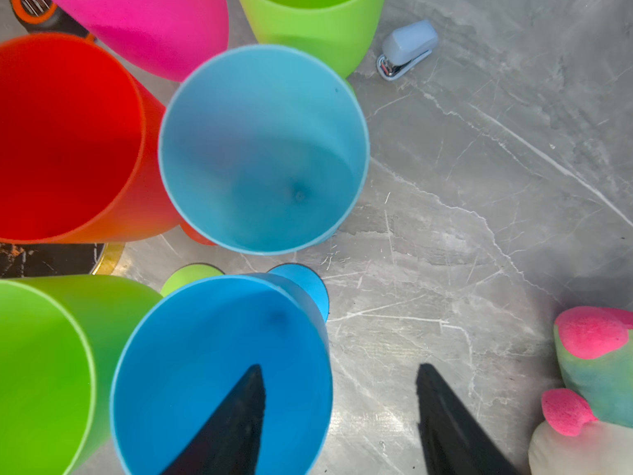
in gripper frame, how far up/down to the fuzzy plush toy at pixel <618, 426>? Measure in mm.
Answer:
It's 134 mm down in the gripper's frame.
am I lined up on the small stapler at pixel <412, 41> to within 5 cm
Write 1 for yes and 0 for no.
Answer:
0
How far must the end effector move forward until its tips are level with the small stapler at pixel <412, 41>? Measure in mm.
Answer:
Around 240 mm forward.
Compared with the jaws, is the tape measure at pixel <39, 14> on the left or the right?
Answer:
I'm going with left.
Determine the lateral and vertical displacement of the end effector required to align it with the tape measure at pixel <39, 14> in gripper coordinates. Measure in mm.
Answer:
Move the gripper 281 mm left and 134 mm up.
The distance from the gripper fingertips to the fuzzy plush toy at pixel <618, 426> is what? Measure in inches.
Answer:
10.0 in, roughly.
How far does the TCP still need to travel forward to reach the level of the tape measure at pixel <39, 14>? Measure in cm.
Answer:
That'd be 24.1 cm.
